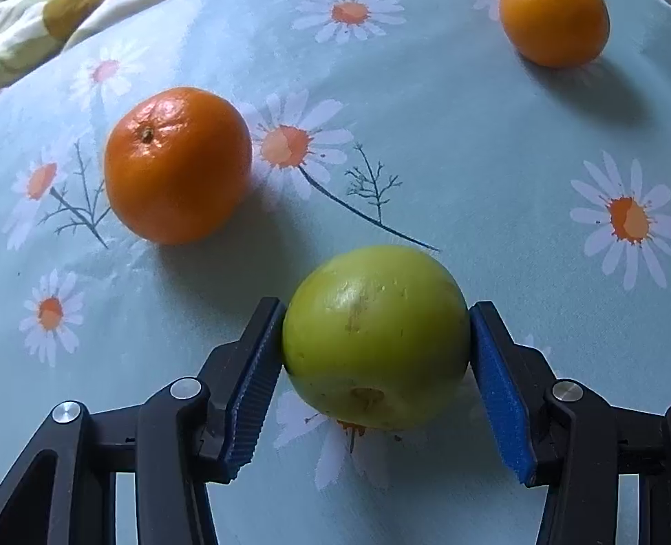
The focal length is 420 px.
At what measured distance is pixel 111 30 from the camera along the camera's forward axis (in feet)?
0.71

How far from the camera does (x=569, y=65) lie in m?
0.17

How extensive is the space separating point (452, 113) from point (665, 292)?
0.12m

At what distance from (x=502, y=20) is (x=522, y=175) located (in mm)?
85

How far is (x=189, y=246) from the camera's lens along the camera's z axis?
0.531 feet

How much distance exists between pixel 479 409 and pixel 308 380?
0.216ft

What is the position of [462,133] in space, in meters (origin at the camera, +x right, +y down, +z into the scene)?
(0.055, -0.060, 0.171)

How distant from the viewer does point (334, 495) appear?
12.9cm

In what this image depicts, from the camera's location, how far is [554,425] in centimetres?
7.2

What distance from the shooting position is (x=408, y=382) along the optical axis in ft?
0.32

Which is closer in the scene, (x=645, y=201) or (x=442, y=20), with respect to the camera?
(x=645, y=201)

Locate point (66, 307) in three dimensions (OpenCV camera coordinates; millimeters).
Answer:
(-115, 20, 156)

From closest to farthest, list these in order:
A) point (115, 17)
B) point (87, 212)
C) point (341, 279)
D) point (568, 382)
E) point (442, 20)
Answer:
1. point (568, 382)
2. point (341, 279)
3. point (87, 212)
4. point (442, 20)
5. point (115, 17)

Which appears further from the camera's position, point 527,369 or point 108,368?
point 108,368

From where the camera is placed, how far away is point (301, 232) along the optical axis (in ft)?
0.53

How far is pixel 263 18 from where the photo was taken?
0.675 ft

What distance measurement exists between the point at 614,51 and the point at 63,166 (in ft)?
1.04

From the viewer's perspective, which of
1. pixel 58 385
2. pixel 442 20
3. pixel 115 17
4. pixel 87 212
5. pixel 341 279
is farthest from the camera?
pixel 115 17

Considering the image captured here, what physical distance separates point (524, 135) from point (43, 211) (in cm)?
23.2

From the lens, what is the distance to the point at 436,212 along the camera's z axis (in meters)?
0.16

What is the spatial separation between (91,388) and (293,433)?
0.08 m

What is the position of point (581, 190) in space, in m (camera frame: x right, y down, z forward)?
(0.105, -0.032, 0.158)

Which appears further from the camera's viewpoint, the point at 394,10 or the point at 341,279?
the point at 394,10
